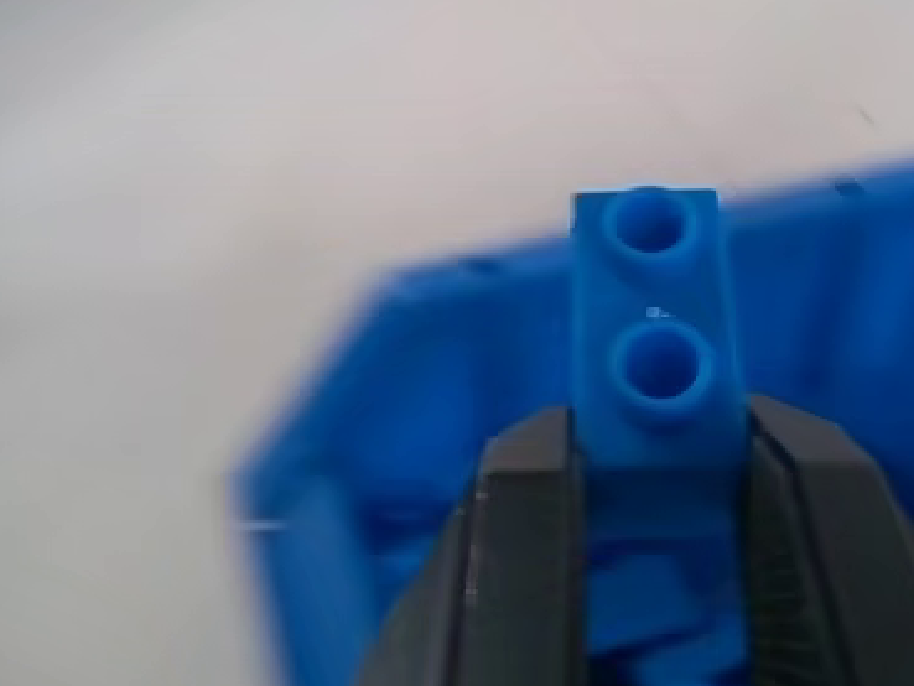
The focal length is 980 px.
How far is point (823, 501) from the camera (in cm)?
7.3
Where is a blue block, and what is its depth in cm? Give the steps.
Pixel: (657, 382)
Opposite edges: (644, 188), (668, 539)
Size in the image = sqrt((668 - 644)**2 + (539 - 188)**2) = 352 px
True size ~ 3.6 cm
Distance from the camera = focal length * true size / size in the image = 980 * 3.6 / 352 = 10.0 cm
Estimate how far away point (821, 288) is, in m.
0.225
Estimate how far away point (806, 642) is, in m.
0.066
